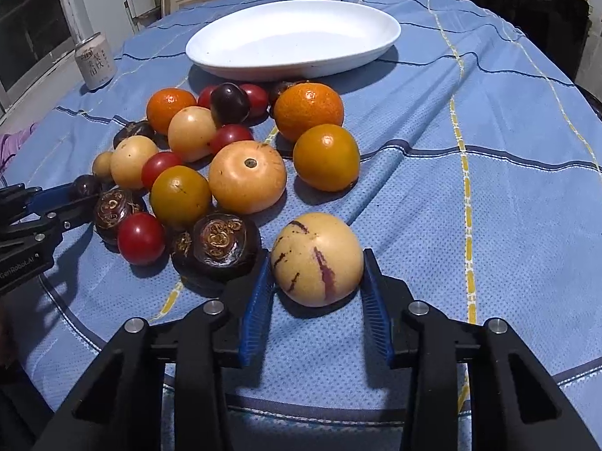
the striped pale fruit depth estimate ... 4.0 inches
the striped pale fruit breadth ... 1.5 inches
